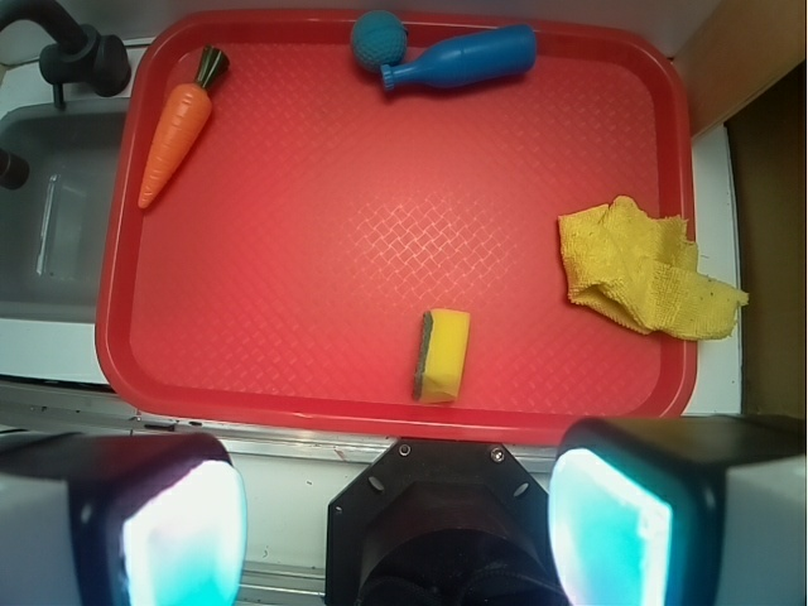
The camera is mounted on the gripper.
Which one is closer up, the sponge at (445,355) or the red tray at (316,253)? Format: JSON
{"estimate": "sponge"}

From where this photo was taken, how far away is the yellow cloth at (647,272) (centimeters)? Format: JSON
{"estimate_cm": 28.6}

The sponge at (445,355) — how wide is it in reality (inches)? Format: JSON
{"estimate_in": 1.0}

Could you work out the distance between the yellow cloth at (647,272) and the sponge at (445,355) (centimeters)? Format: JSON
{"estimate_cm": 16.2}

